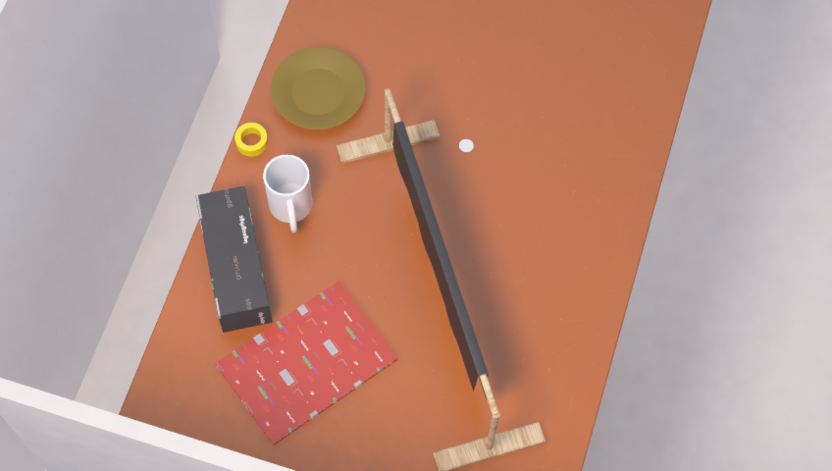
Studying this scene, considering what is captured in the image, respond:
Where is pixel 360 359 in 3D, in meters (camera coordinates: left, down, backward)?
(0.081, 0.182, -2.191)

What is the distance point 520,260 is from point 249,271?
1.351ft

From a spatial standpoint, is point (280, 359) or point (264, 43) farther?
point (264, 43)

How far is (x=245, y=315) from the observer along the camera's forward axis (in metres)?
2.17

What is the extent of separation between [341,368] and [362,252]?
0.19m

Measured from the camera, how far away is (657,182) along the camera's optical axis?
2.32 meters

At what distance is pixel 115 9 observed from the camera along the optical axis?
100.34 inches

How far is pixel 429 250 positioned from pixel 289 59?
0.45 meters

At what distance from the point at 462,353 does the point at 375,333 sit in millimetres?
179

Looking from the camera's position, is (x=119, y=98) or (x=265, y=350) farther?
(x=119, y=98)

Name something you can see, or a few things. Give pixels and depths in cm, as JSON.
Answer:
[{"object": "mug", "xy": [288, 189], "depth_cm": 230.7}, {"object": "book", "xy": [306, 362], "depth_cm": 218.9}]

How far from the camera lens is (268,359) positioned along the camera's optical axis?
2190 mm

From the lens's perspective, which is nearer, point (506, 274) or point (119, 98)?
point (506, 274)

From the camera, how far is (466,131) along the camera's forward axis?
2.36 m

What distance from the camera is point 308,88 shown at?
2.38 meters

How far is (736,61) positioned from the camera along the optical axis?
3.28 meters

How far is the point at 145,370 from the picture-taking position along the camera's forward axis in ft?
7.19

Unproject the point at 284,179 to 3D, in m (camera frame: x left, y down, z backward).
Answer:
(0.203, -0.087, -2.293)
